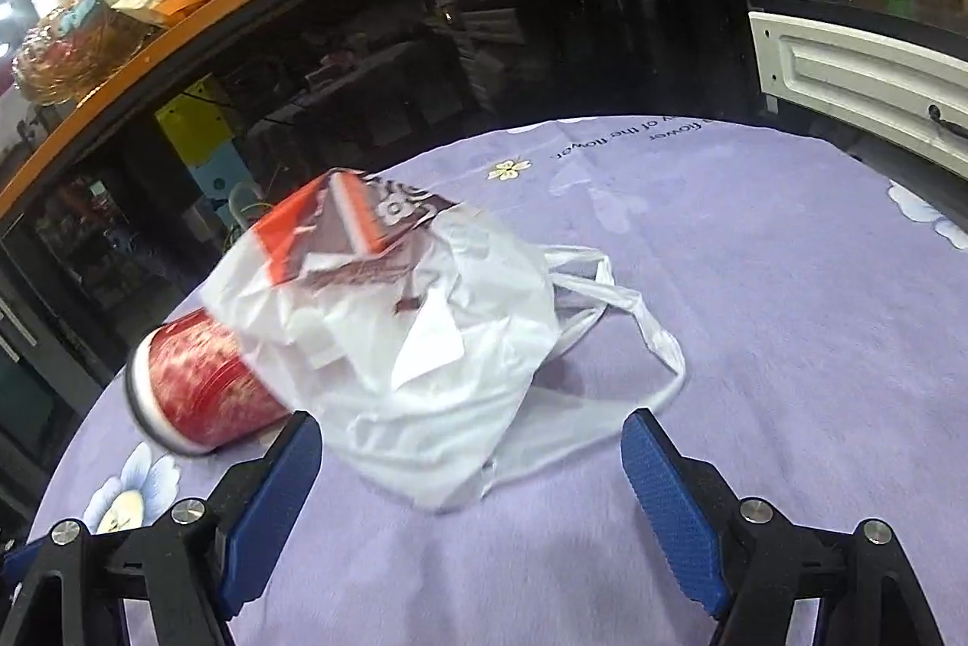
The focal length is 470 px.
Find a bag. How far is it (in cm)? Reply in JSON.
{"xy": [416, 349], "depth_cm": 17.1}
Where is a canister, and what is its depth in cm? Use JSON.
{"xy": [202, 387], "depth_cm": 21.0}
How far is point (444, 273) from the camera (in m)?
0.17
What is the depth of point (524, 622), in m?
0.13
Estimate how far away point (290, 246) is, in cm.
17.3
